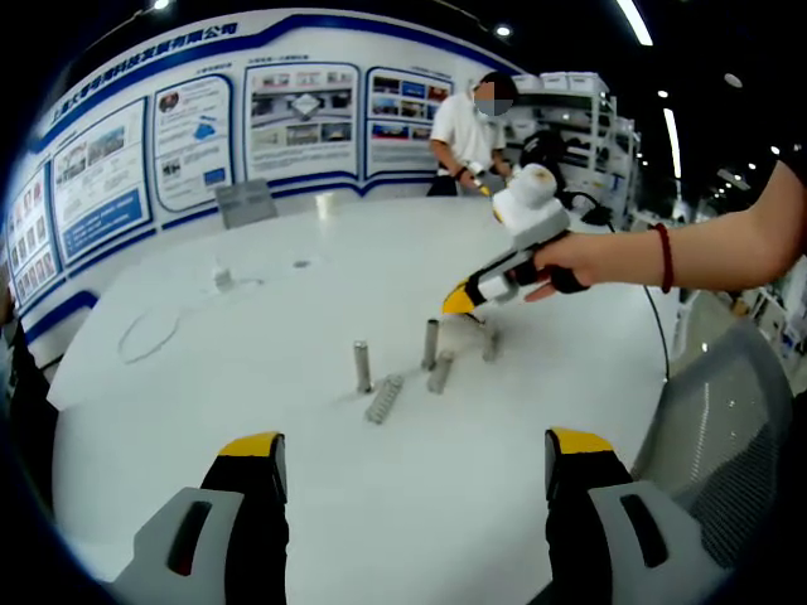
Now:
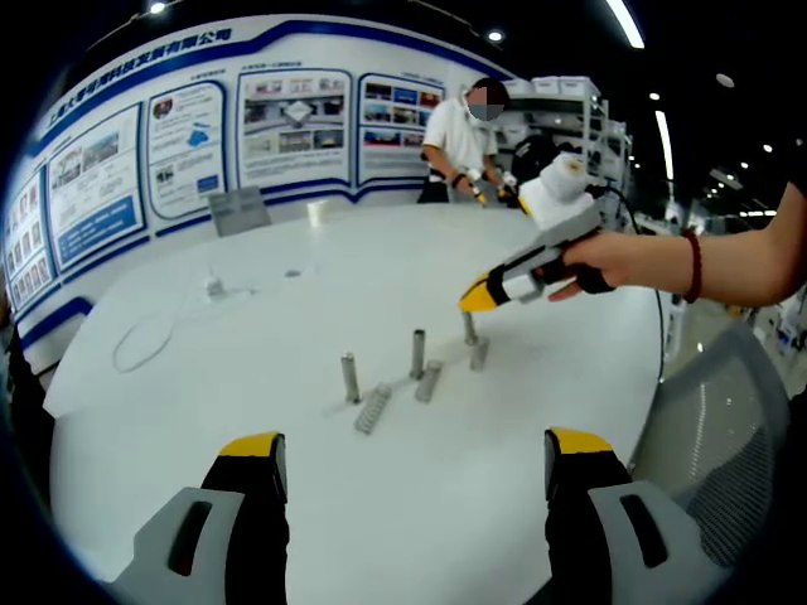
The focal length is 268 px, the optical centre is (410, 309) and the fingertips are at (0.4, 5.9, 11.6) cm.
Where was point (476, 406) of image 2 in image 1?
[487, 398]
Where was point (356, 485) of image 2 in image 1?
[366, 477]
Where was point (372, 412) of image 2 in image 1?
[384, 402]
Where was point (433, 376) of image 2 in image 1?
[445, 366]
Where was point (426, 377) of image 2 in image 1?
[438, 367]
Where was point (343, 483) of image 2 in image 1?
[353, 474]
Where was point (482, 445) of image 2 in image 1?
[493, 438]
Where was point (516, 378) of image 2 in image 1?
[527, 371]
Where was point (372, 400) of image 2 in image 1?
[384, 389]
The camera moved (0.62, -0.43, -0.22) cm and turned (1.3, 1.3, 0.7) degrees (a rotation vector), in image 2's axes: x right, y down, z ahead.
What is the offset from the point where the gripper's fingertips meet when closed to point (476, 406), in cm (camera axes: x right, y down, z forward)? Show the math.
In image 1: (487, 398)
Lens distortion: small
With the camera's turn undone = (487, 398) rotated by (-1.3, -1.3, -0.7) degrees = (482, 403)
Disparity in x = 482 - 476 = 6 px, too small to triangulate
Estimated depth ≈ 24.9 cm
Right of the camera ≈ 6.5 cm
Down from the camera ≈ 9.7 cm
From the fingertips = (right, down, depth) - fingertips = (6.5, 9.7, 24.9) - (0.4, 5.9, 11.6) = (6.1, 3.8, 13.3) cm
Between the fingers? no
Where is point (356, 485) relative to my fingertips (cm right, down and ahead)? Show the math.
In image 1: (366, 477)
Lens distortion: too large to triangulate
Estimated depth ≈ 17.4 cm
Right of the camera ≈ -4.3 cm
Down from the camera ≈ 13.9 cm
From the fingertips = (right, down, depth) - fingertips = (-4.3, 13.9, 17.4) - (0.4, 5.9, 11.6) = (-4.7, 8.0, 5.8) cm
Between the fingers? no
